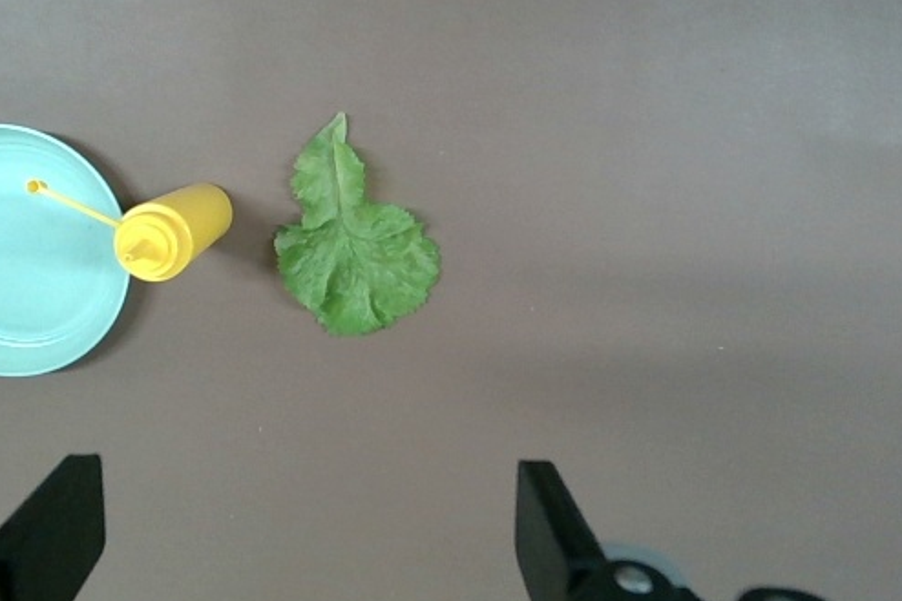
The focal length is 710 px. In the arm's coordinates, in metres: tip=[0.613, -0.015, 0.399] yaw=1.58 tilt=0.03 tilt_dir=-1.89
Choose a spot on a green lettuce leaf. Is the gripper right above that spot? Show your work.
Green lettuce leaf: pixel (360, 262)
Going straight down, the gripper lands at: (358, 242)
Error right in the image ≈ 0.001 m
Error up in the image ≈ -0.016 m
Image right, in the arm's axes = (cos(yaw), sin(yaw)) = (cos(1.58), sin(1.58)) = (-0.009, 1.000)
Image up, in the arm's axes = (-sin(yaw), cos(yaw)) = (-1.000, -0.009)
Move = error right · image right + error up · image up = 0.001 · (-0.009, 1.000) + (-0.016) · (-1.000, -0.009) = (0.016, 0.001) m
Goal = tip + move = (0.613, -0.015) + (0.016, 0.001) = (0.629, -0.014) m
Length of the move = √(0.016² + 0.001²) = 0.016 m
Lined up (within 0.02 m)? 0.016 < 0.02, so yes
